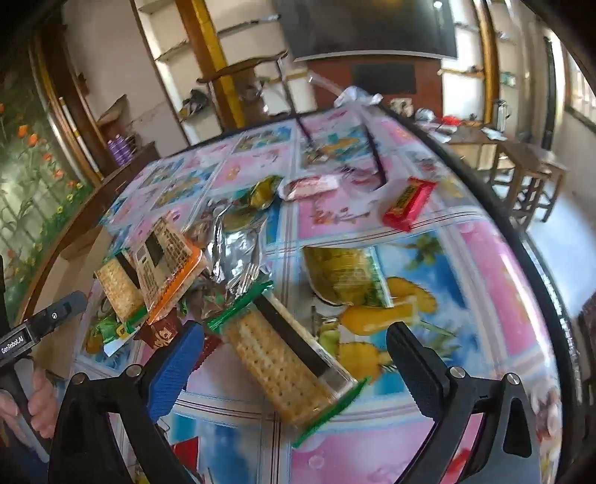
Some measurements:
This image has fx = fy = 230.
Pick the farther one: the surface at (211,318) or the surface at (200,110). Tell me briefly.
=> The surface at (200,110), I'd say.
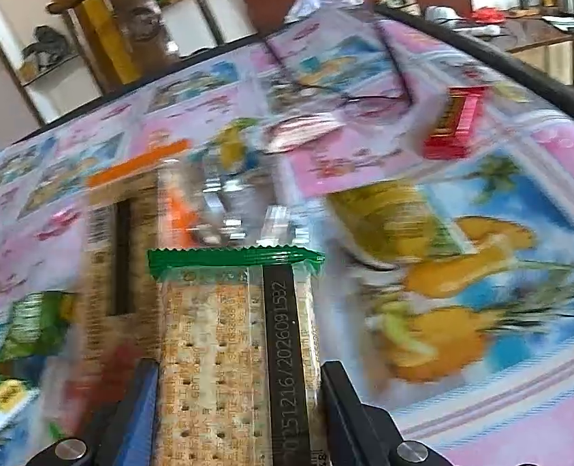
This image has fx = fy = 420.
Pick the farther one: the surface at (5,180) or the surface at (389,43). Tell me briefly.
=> The surface at (5,180), I'd say.
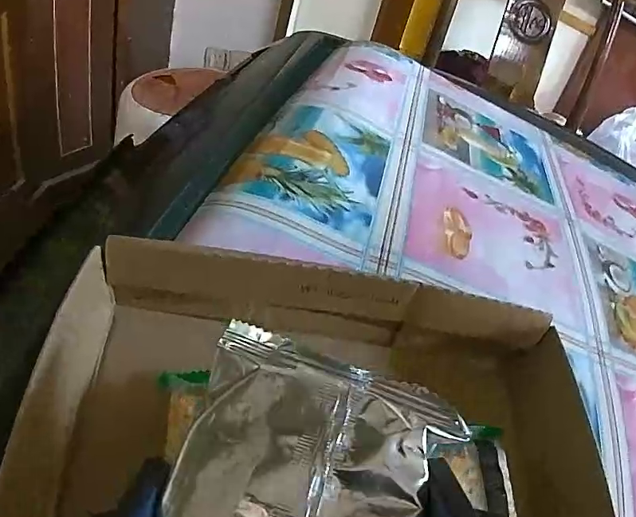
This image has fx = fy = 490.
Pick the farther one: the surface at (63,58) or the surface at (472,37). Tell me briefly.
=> The surface at (472,37), I'd say.
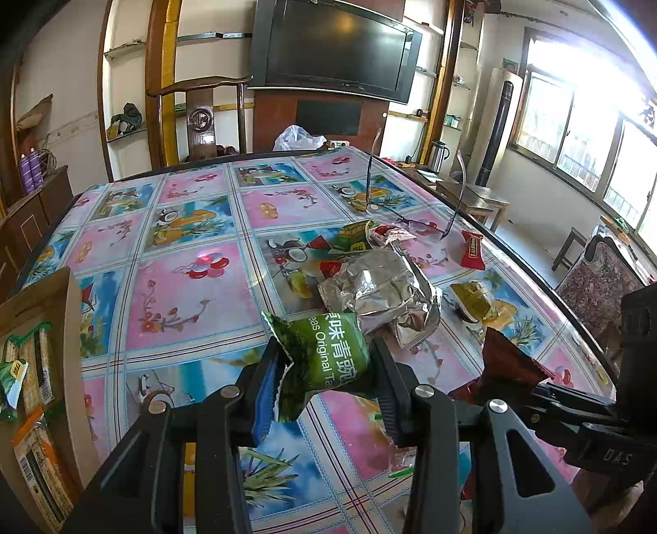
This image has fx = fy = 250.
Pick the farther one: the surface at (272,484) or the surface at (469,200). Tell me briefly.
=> The surface at (469,200), I'd say.
